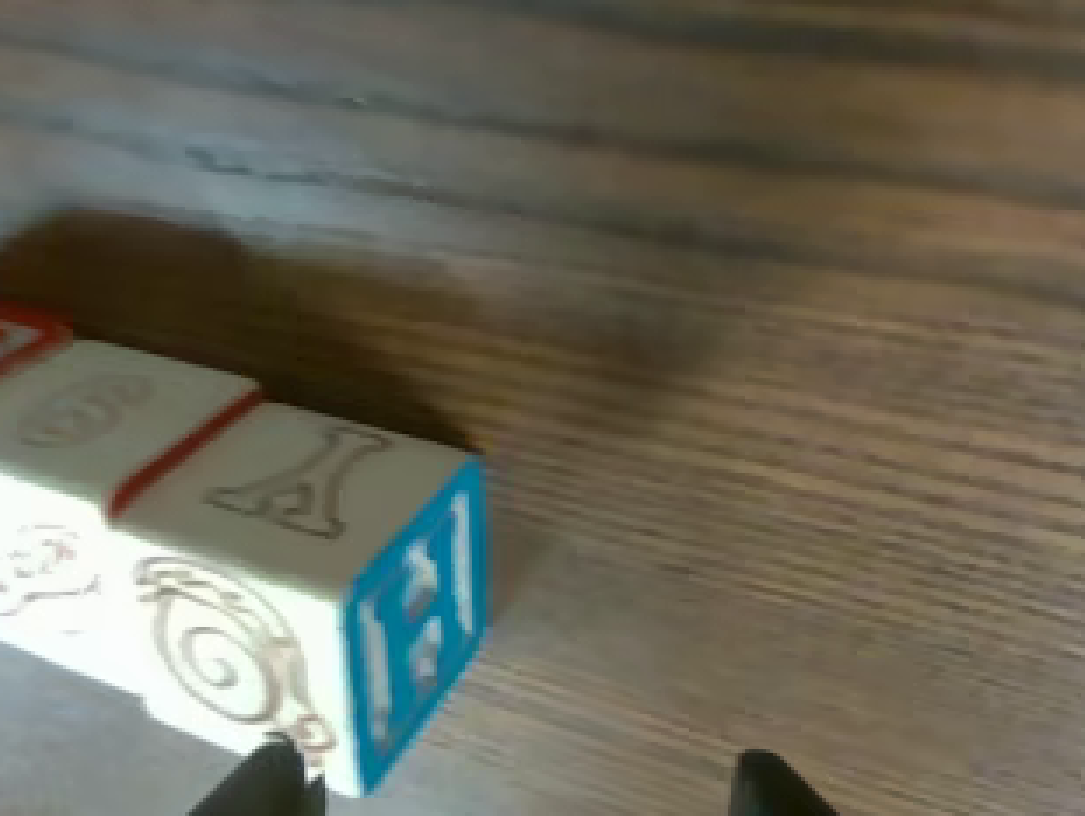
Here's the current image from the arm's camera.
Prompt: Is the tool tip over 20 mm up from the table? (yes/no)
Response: Yes

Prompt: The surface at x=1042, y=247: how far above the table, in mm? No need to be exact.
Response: ~0 mm

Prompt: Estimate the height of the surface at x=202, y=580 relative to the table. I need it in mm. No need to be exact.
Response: ~32 mm

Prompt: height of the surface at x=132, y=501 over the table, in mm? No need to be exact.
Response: ~29 mm

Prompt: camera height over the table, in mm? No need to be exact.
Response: ~104 mm

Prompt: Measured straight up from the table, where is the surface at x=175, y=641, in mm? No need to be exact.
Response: ~32 mm

